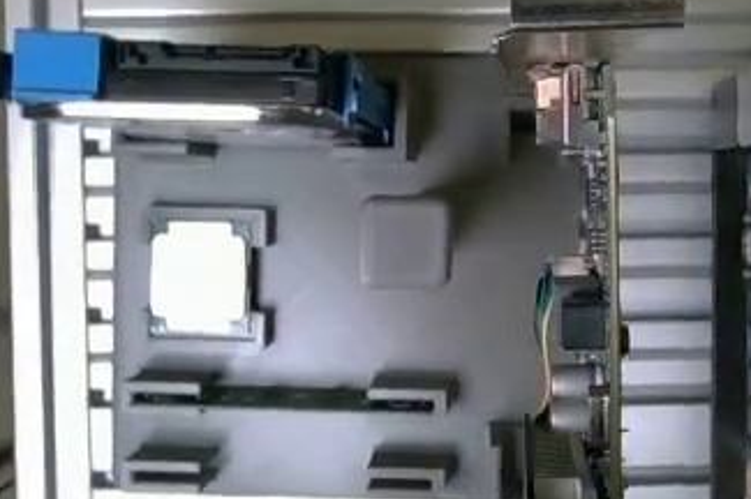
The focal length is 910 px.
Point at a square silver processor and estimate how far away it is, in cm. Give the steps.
Position in the image: (199, 246)
Endpoints: (206, 336), (210, 211)
Size in the image = √((210 − 206)² + (336 − 211)²) = 125 px
Actual size ≈ 5.7 cm
Depth = focal length × actual size ÷ size in the image = 910 × 5.7 ÷ 125 = 41.5 cm
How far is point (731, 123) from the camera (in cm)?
38.7
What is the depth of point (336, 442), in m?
0.428
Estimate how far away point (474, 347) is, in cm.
43.1
